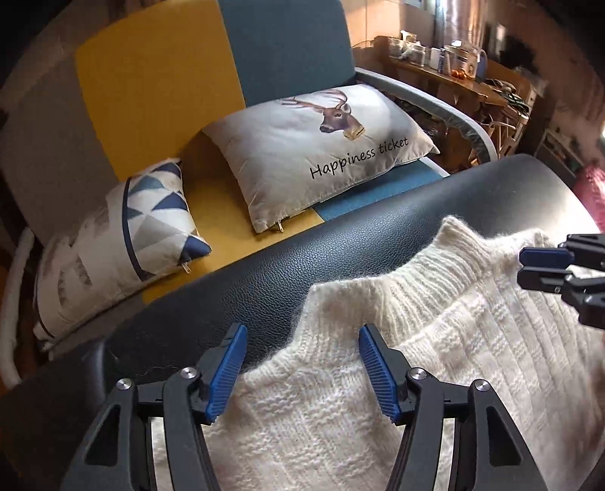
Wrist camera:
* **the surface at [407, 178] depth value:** 50 cm.
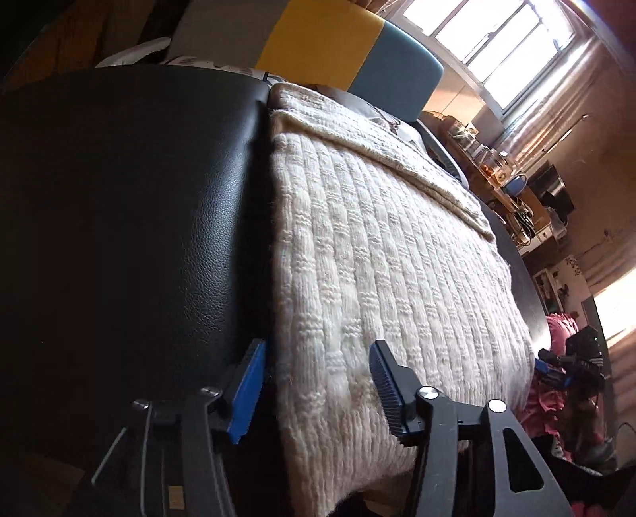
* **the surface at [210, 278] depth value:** 14 cm.
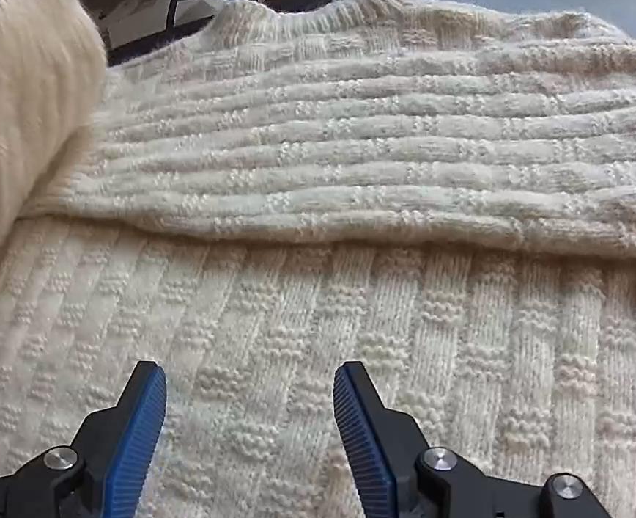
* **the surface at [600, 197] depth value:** 14 cm.
